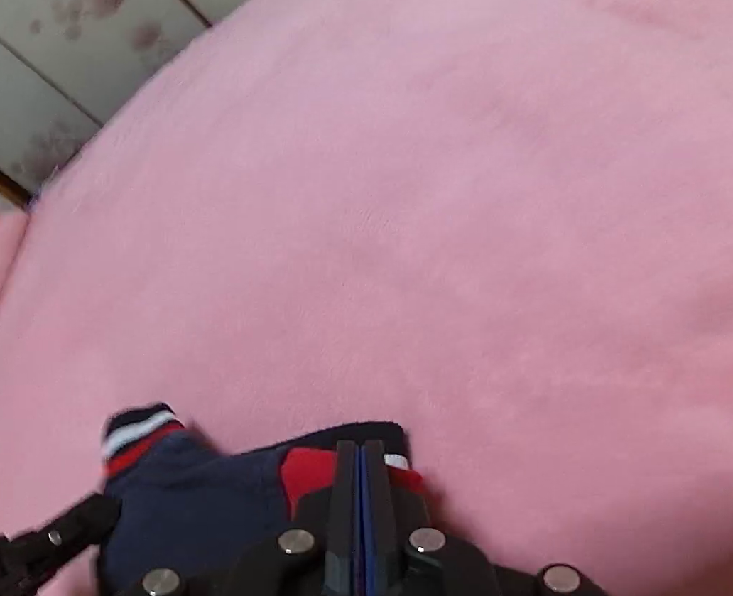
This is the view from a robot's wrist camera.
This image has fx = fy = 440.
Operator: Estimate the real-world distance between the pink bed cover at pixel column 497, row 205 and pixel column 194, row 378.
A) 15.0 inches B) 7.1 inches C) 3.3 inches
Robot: B
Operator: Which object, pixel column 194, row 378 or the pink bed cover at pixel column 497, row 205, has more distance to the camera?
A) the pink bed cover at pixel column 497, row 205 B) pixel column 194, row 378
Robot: B
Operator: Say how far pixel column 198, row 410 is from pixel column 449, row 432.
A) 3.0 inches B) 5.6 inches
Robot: B
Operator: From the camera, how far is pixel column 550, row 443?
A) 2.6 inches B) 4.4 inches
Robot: B
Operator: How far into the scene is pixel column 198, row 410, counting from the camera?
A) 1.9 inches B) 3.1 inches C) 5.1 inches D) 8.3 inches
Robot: D
